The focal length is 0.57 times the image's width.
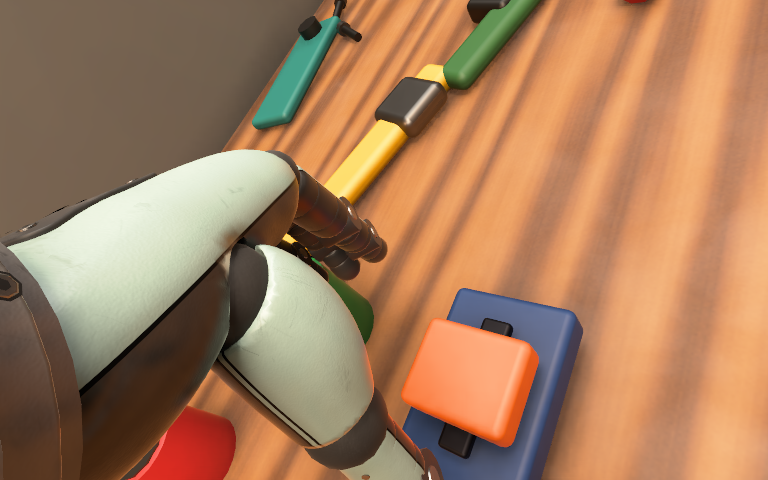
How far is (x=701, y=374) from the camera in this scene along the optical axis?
18.7 centimetres

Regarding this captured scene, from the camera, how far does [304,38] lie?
55.6 centimetres

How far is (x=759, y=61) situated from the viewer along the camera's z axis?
24.7 centimetres

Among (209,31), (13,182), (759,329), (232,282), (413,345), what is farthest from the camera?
(209,31)

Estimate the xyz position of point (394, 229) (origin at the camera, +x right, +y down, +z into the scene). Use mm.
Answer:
(8, -8, 325)

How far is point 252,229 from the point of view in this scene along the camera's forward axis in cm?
9.7

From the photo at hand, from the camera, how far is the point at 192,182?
92mm

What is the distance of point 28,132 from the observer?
1.341ft

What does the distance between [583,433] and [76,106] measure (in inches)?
19.64

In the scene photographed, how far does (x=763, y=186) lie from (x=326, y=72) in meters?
0.425

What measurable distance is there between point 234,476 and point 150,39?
1.434 feet

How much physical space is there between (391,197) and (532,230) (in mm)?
117

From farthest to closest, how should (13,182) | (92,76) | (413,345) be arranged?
1. (92,76)
2. (13,182)
3. (413,345)

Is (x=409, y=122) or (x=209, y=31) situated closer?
(x=409, y=122)

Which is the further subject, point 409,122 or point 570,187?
point 409,122

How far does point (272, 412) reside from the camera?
3.74 inches

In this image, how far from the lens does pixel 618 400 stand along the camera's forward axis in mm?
198

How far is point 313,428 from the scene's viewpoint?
9.8 cm

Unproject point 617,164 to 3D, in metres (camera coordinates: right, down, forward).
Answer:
(0.134, -0.043, 0.259)

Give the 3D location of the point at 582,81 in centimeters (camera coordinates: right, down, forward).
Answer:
(13.5, -10.8, 30.7)

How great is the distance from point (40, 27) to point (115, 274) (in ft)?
1.574

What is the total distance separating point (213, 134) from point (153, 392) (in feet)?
1.740

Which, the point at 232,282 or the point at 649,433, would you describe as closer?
the point at 232,282
